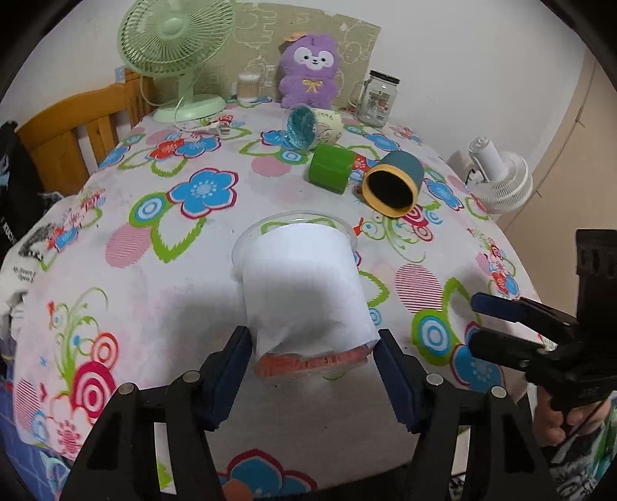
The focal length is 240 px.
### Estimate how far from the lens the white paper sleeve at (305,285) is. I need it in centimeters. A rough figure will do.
9 cm

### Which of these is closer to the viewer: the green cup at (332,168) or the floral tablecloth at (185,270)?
The floral tablecloth

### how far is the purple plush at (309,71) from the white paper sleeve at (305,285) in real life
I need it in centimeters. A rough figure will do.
53 cm

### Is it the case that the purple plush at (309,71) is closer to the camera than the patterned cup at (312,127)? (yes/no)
No

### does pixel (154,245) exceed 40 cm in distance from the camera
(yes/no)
No

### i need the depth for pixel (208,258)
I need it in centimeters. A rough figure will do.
19 cm

